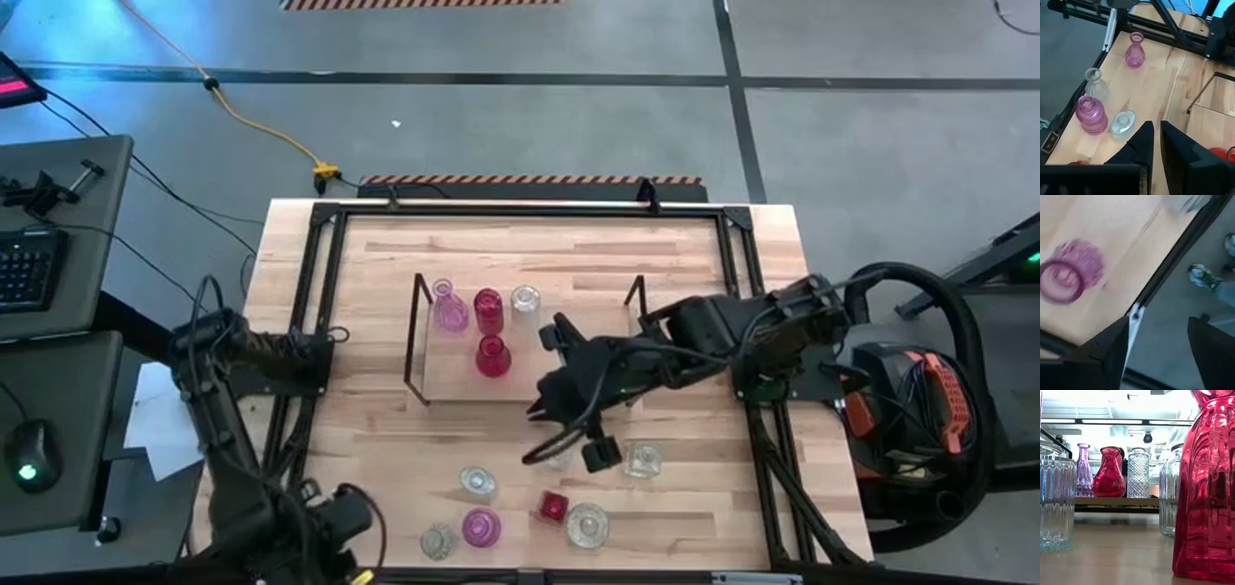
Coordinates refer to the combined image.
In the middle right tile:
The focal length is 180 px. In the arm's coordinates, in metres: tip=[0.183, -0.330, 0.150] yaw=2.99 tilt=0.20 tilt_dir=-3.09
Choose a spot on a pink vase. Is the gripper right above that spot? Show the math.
Pink vase: pixel (1063, 276)
Where the gripper would land: (1131, 274)
Gap right in the picture ≈ -0.067 m
Gap up in the picture ≈ 0.022 m
Picture right, in the arm's axes = (cos(yaw), sin(yaw)) = (cos(2.99), sin(2.99)) = (-0.989, 0.151)
Picture up, in the arm's axes = (-sin(yaw), cos(yaw)) = (-0.151, -0.989)
Move = gap right × picture right + gap up × picture up = -0.067 × (-0.989, 0.151) + 0.022 × (-0.151, -0.989) = (0.063, -0.032) m
New position = tip + move = (0.183, -0.330) + (0.063, -0.032) = (0.246, -0.362) m
Distance to move = √(0.063² + (-0.032)²) = 0.071 m
Lined up (within 0.02 m)? 0.071 ≥ 0.02, so no
